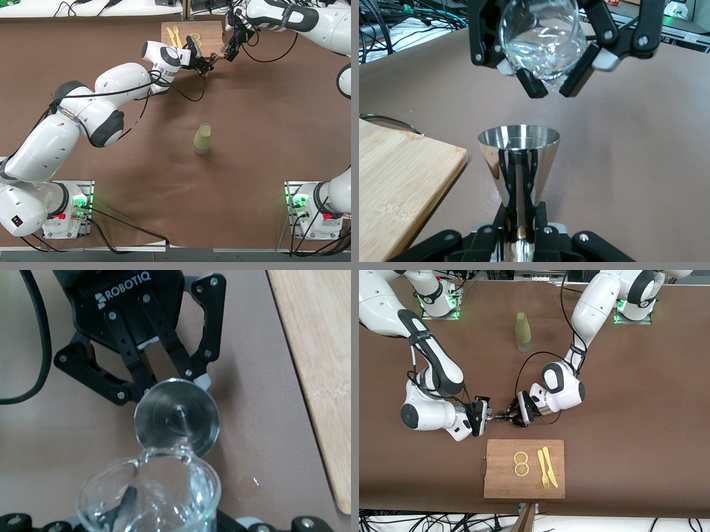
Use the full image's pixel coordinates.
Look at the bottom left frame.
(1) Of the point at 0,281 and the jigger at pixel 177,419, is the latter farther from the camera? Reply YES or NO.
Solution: NO
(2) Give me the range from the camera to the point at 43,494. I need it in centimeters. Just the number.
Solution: 34.5
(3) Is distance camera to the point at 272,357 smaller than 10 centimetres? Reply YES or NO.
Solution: NO
